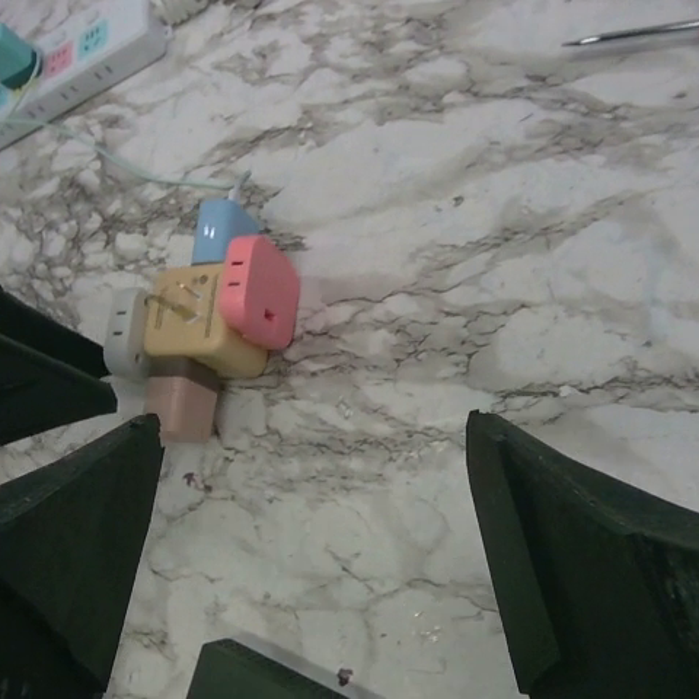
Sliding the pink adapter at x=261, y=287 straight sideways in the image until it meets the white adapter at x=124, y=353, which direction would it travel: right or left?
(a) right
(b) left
(b) left
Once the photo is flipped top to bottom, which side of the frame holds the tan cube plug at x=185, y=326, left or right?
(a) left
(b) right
(a) left
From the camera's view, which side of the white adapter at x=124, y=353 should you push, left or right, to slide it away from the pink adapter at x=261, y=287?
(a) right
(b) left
(a) right
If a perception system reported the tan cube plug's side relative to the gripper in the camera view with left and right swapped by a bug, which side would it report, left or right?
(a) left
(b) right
(b) right
